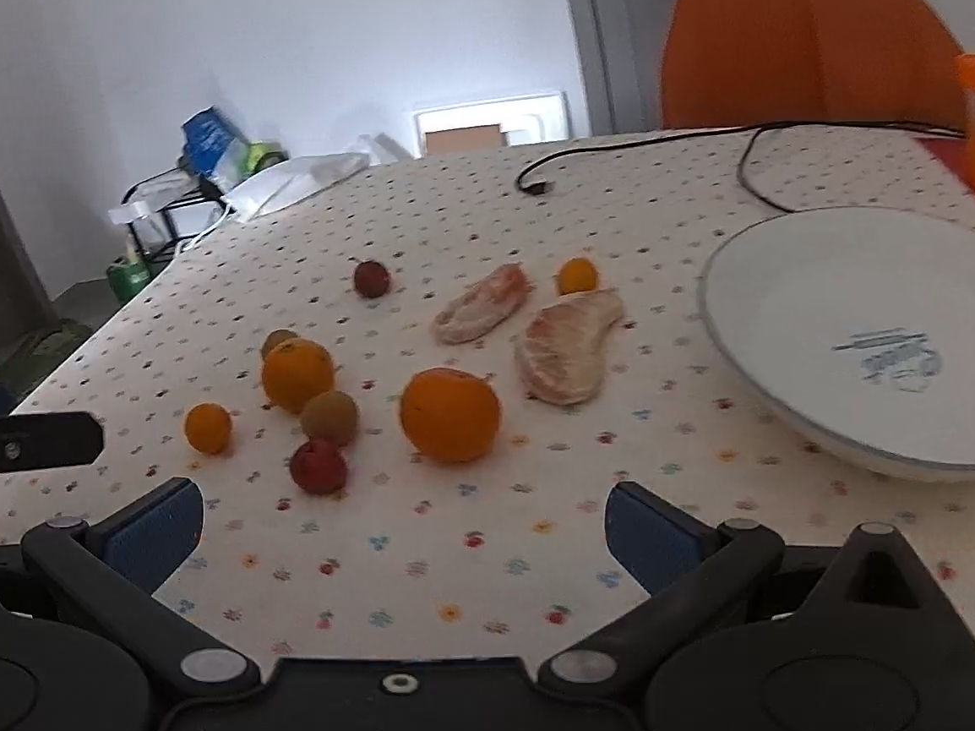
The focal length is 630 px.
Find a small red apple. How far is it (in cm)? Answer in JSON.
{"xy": [319, 471], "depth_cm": 26.2}
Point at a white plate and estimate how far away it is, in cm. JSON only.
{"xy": [906, 337], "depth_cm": 23.4}
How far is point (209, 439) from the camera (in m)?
0.304
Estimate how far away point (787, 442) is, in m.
0.219
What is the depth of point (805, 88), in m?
0.664
